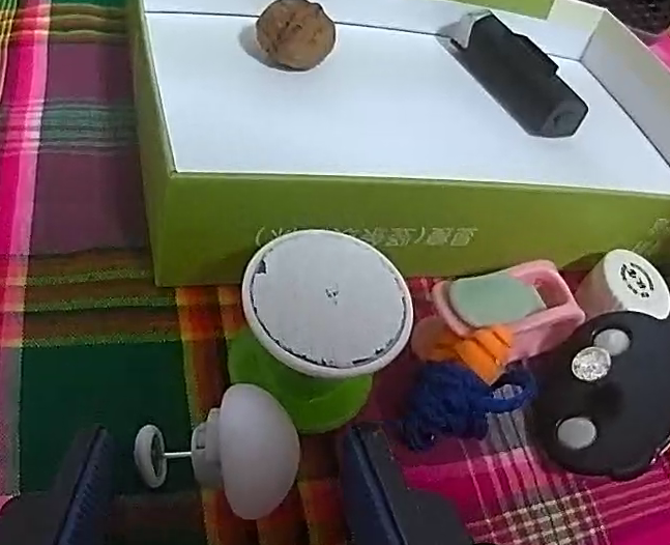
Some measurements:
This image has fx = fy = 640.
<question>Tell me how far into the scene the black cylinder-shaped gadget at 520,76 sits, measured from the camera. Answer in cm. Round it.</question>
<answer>It's roughly 24 centimeters from the lens.</answer>
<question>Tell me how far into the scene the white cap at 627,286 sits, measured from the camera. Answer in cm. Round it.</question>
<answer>It's roughly 17 centimeters from the lens.</answer>
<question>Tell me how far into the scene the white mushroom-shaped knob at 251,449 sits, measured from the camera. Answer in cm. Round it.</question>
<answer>It's roughly 11 centimeters from the lens.</answer>
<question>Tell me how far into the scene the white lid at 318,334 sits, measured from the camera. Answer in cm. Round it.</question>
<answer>It's roughly 12 centimeters from the lens.</answer>
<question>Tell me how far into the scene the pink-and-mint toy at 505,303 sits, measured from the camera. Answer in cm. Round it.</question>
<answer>It's roughly 15 centimeters from the lens.</answer>
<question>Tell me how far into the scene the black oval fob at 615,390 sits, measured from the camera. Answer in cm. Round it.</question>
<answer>It's roughly 14 centimeters from the lens.</answer>
